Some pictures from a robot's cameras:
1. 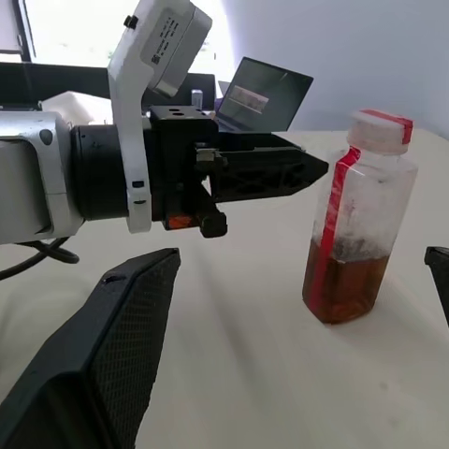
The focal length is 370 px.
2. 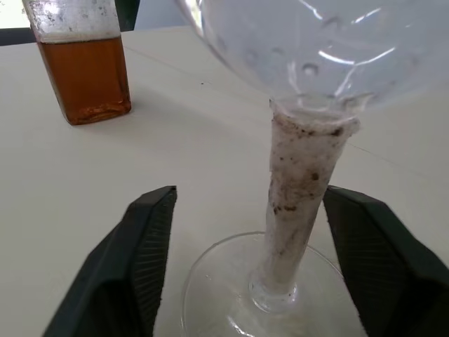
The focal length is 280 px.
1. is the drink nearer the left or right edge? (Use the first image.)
right
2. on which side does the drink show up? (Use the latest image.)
left
